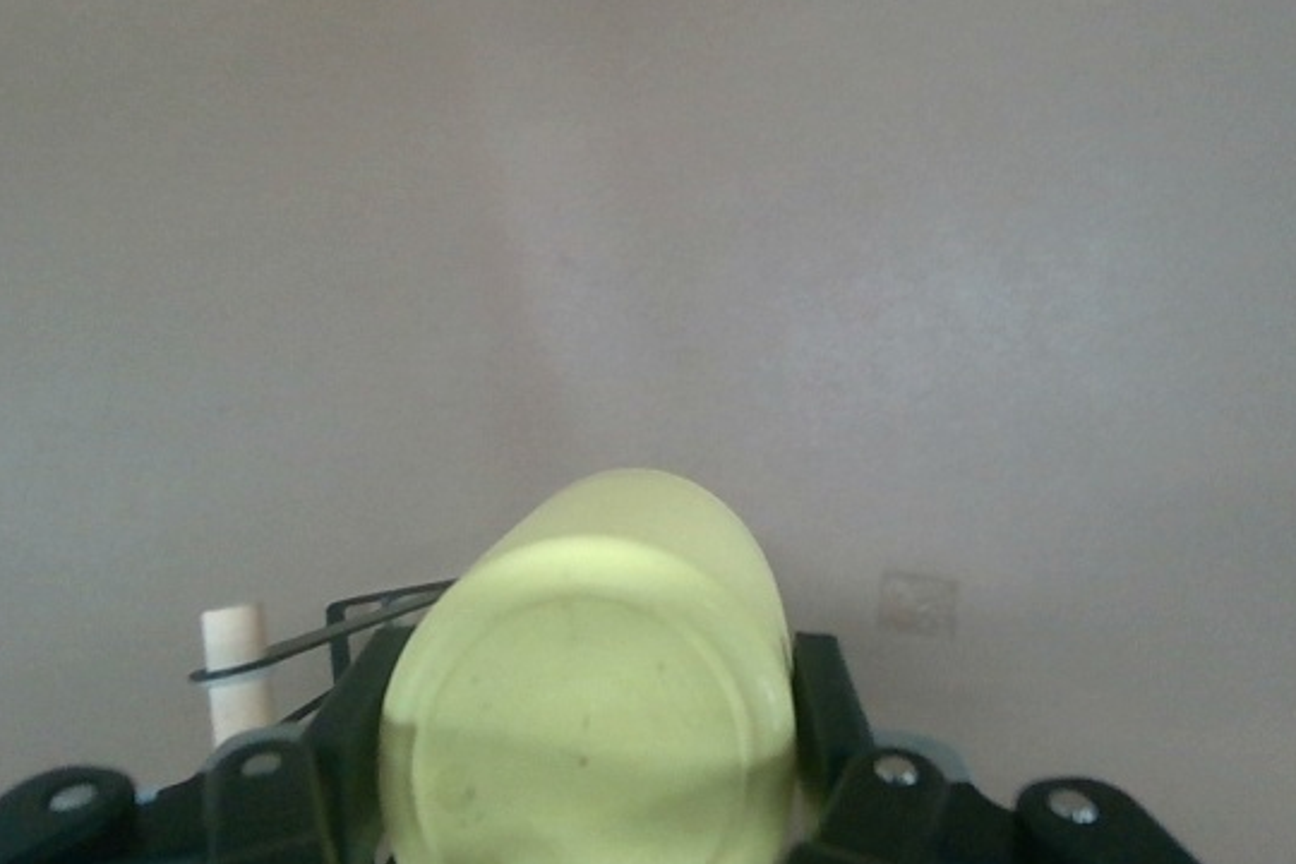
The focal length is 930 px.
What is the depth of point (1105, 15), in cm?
38.1
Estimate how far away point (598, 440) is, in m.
0.39
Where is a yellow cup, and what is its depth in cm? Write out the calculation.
Position in the image: (589, 728)
Opposite edges: (390, 690), (788, 690)
Apparent size = 788 - 390 = 398 px
Actual size ≈ 5.5 cm
Distance from the camera = focal length * actual size / apparent size = 930 * 5.5 / 398 = 12.9 cm
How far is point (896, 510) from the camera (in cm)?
36.9
